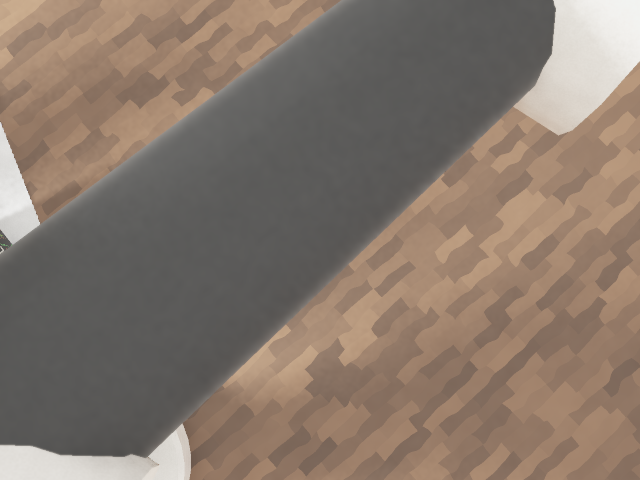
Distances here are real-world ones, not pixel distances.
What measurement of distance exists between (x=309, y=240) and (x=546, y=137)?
0.411 metres

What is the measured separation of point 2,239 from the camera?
0.519m

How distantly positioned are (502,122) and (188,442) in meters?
0.385

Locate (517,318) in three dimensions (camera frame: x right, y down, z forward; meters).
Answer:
(0.169, 0.067, 0.533)

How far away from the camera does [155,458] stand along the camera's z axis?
1.569 ft

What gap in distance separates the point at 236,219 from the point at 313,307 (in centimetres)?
34.2

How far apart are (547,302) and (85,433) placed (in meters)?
0.444

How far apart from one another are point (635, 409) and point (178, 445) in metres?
0.378

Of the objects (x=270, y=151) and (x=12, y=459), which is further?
(x=270, y=151)

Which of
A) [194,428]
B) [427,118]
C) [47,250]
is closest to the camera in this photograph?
[47,250]

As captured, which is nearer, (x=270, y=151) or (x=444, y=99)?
(x=270, y=151)

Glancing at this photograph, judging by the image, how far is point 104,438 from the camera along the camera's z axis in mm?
182

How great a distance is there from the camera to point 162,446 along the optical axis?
1.573ft

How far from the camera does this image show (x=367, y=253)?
1.764ft

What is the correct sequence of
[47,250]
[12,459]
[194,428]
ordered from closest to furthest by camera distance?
1. [12,459]
2. [47,250]
3. [194,428]

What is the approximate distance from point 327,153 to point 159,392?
0.307ft

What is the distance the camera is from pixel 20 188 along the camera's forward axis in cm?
53.8

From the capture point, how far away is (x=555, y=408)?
524 millimetres

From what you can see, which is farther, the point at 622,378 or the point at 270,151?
the point at 622,378

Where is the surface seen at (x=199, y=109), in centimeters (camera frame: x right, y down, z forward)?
(-4.4, -4.7, 22.6)

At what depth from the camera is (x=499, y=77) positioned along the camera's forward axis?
0.812 feet

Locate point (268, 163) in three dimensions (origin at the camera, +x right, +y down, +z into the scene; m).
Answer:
(-0.017, -0.025, 0.203)

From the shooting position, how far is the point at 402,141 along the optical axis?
0.223 metres
